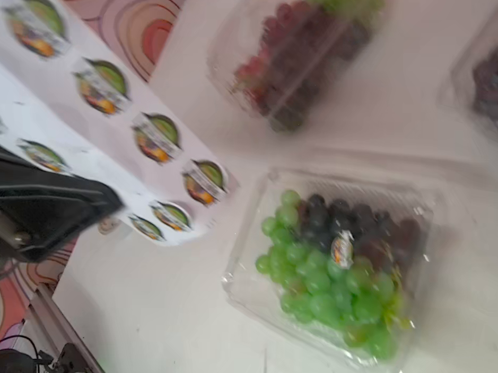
Can I get the width of the sticker at (x=155, y=132)?
A. 0.7 inches B. 1.3 inches
Answer:
A
Tell me the distance from the camera to the sticker at (x=155, y=132).
A. 3.1 inches B. 1.6 inches C. 6.2 inches
Answer:
C
